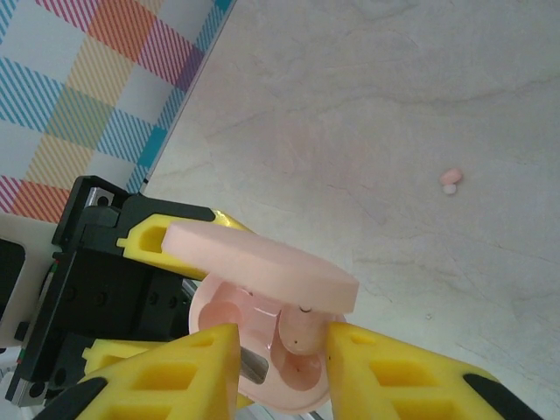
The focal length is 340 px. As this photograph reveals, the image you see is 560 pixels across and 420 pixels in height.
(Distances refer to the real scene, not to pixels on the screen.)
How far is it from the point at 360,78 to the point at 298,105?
9.1cm

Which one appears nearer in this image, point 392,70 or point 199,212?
point 199,212

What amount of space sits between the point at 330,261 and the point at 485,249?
16.0cm

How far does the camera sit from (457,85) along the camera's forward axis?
1.190ft

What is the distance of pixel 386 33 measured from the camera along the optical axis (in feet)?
1.38

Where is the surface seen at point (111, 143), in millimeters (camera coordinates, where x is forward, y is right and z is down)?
(643, -309, -128)

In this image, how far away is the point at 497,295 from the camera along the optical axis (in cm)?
30.9

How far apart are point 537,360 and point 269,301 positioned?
29.5 centimetres

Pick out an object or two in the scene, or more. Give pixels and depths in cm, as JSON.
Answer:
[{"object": "bud", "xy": [302, 331], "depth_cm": 9.7}]

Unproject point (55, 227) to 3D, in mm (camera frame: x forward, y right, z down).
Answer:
(152, -99, 7)

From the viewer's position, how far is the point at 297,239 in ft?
1.44

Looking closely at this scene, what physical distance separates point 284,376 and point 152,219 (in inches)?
3.09

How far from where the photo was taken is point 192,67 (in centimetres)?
68.6

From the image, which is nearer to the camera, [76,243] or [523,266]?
[76,243]

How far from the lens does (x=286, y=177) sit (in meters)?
0.47

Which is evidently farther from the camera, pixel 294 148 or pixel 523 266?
pixel 294 148

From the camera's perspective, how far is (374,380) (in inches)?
2.42

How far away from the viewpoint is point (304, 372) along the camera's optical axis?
0.345 ft
